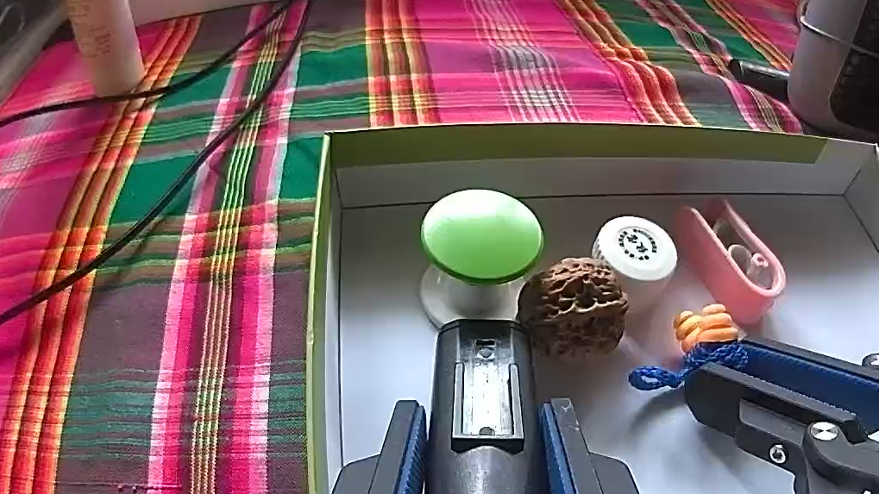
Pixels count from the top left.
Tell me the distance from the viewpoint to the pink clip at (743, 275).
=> 6.3 inches.
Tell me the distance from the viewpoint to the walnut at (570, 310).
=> 5.5 inches.
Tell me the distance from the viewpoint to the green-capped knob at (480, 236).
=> 5.6 inches.
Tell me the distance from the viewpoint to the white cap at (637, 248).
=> 6.3 inches.
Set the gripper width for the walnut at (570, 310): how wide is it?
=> 1.2 inches.
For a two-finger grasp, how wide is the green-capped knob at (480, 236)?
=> 1.3 inches.
